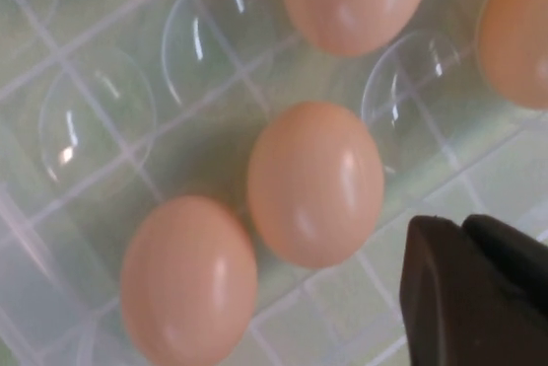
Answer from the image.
Q: how wide would u say the egg is
(in inches)
A: 1.6
Q: i need the depth for the egg
(in inches)
A: 6.7
